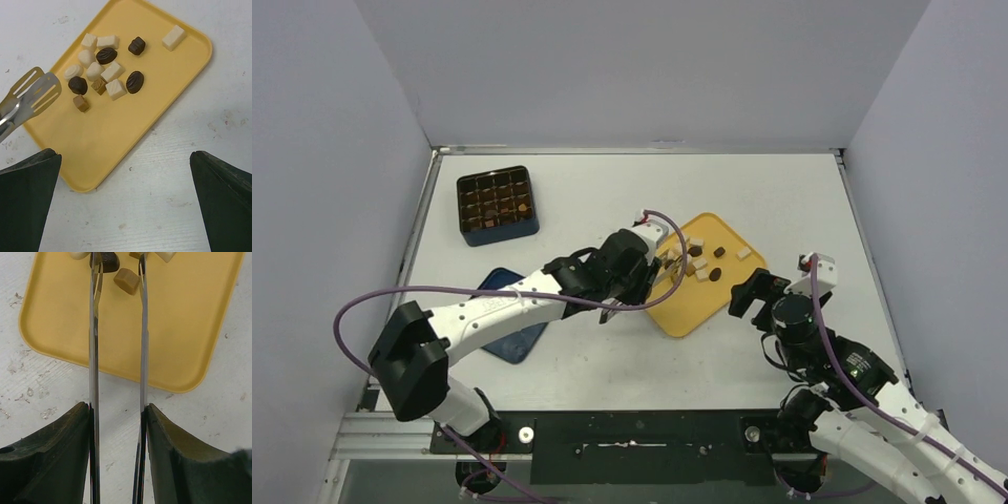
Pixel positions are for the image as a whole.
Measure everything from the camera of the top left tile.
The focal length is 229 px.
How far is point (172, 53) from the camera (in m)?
0.35
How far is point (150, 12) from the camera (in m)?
0.39
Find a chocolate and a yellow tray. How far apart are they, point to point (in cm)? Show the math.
Chocolate: pixel (109, 71), depth ~ 37.0 cm
Yellow tray: pixel (107, 136), depth ~ 36.1 cm
Difference in the image plane ~ 10.6 cm
Depth difference = 37.0 - 36.1 = 0.9 cm
Straight-line distance = sqrt(difference in the image plane**2 + depth difference**2) = sqrt(10.6**2 + 0.9**2) = 10.6 cm
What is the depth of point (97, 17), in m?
0.41
